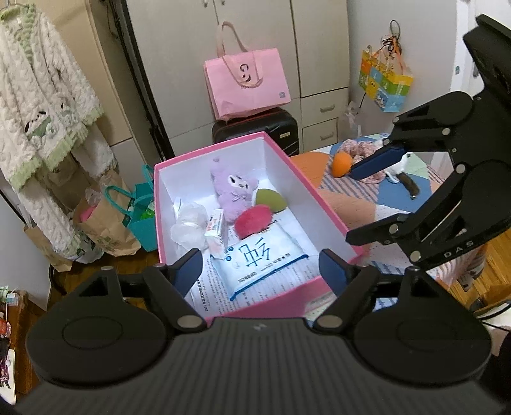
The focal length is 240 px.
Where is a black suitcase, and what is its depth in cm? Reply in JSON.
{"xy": [275, 121], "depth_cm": 94.0}
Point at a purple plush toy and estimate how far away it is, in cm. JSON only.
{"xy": [235, 191], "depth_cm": 39.6}
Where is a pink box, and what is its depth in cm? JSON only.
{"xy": [183, 176], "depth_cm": 40.7}
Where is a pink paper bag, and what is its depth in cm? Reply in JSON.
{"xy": [247, 84], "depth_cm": 87.5}
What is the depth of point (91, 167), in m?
0.91
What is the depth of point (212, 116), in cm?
101.9
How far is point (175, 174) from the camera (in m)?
0.40
